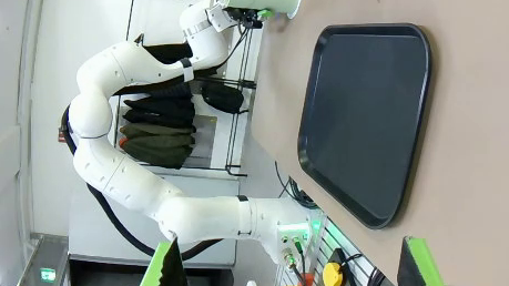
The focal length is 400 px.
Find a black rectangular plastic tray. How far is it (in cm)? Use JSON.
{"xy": [369, 75], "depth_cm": 56.6}
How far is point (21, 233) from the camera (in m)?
4.02
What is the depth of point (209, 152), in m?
4.49
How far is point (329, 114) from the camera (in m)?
0.68
